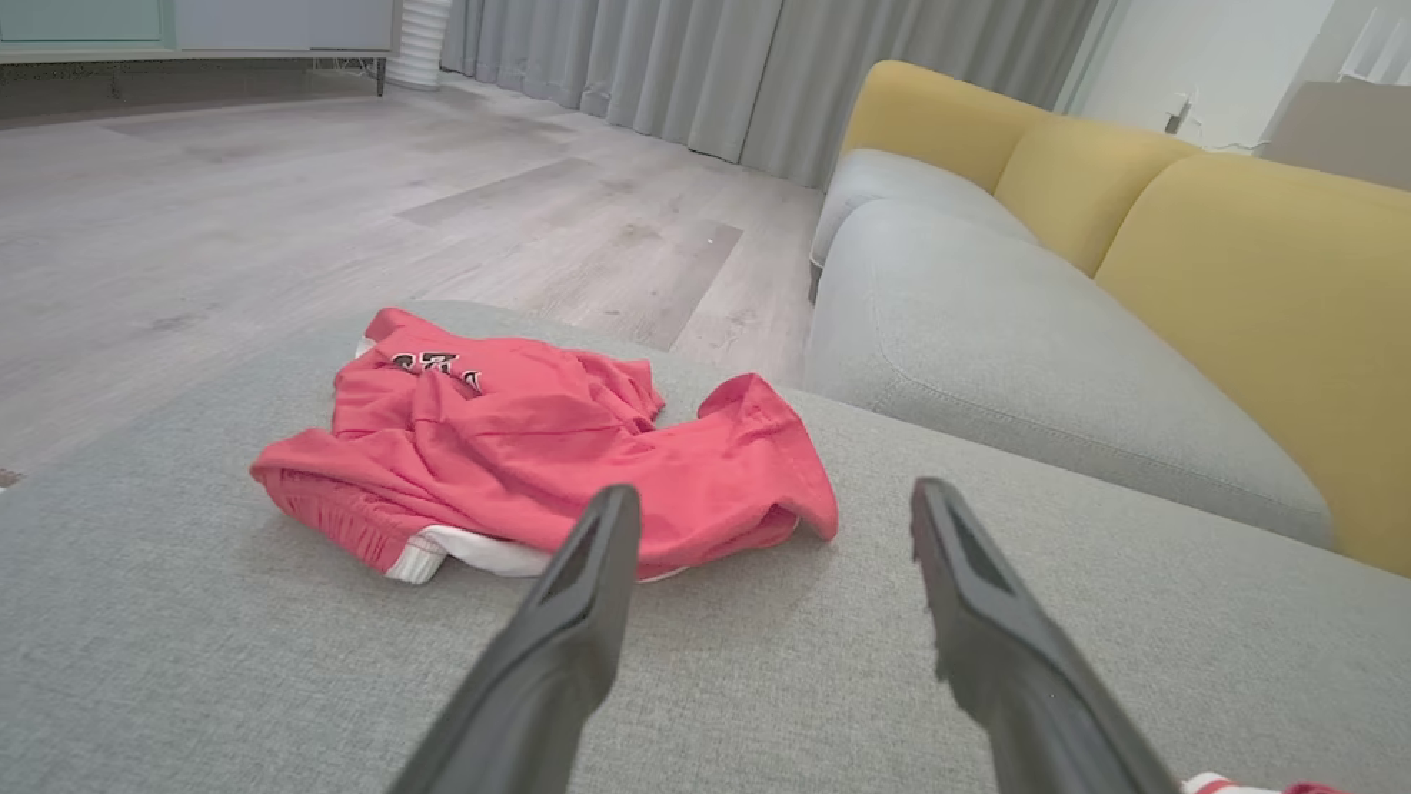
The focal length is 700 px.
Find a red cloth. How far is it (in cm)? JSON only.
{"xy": [488, 428], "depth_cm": 27.6}
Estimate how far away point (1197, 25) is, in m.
2.178
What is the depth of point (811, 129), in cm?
360.0
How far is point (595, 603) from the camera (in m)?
0.085
